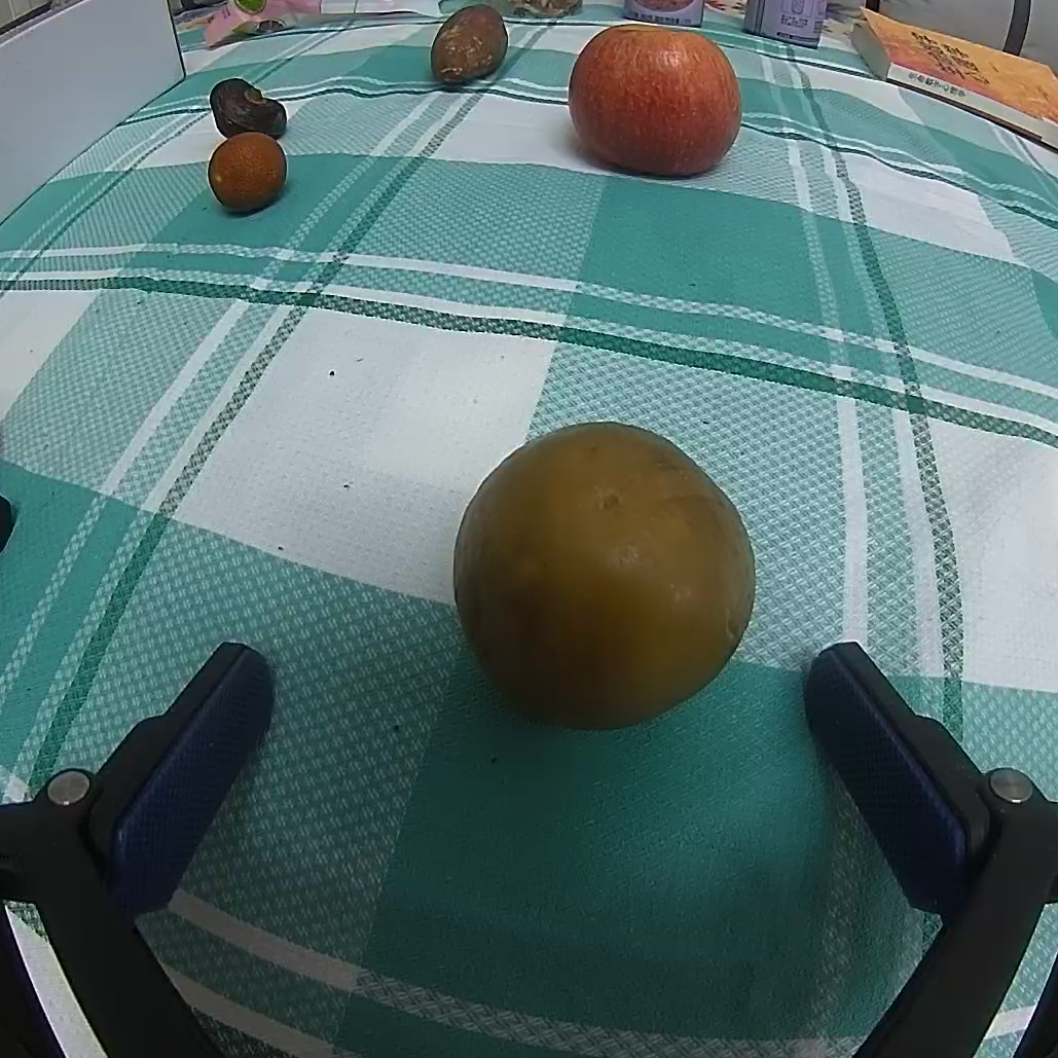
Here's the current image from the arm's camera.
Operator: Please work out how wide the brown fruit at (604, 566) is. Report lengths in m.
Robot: approx. 0.043 m
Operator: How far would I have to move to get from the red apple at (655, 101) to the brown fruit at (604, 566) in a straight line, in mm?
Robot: approx. 185 mm
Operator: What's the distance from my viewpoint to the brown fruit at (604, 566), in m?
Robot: approx. 0.079 m
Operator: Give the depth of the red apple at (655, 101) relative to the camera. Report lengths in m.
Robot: approx. 0.193 m
